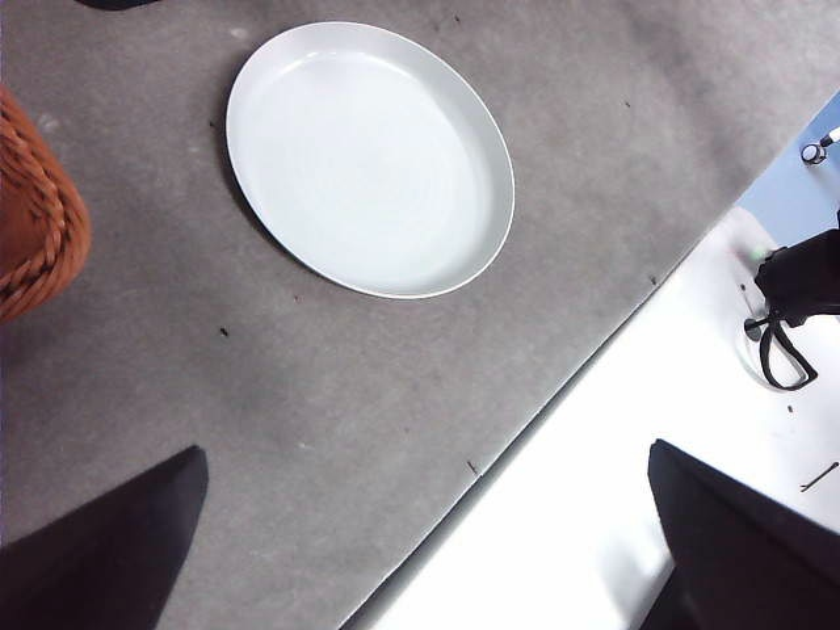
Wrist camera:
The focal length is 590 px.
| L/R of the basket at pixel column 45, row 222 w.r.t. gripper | left |
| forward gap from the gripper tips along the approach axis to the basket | 5 inches |
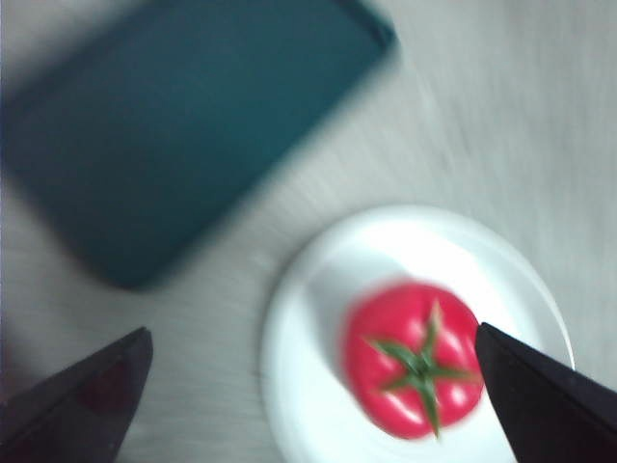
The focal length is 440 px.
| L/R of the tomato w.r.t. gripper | right |
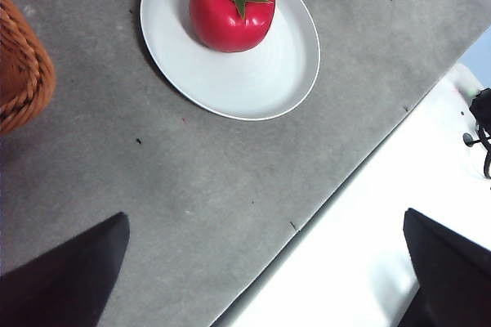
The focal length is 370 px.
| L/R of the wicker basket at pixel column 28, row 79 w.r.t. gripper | left |
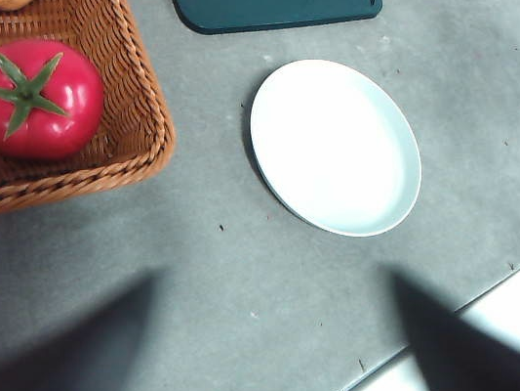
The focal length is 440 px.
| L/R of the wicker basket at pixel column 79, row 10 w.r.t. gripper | left |
